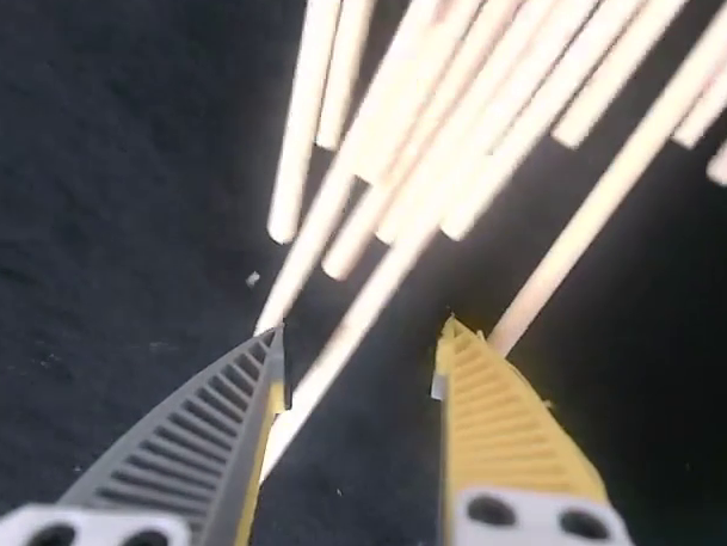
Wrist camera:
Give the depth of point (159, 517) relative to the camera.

73 mm

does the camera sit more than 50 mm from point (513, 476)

yes

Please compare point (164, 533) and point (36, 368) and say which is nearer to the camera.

point (164, 533)

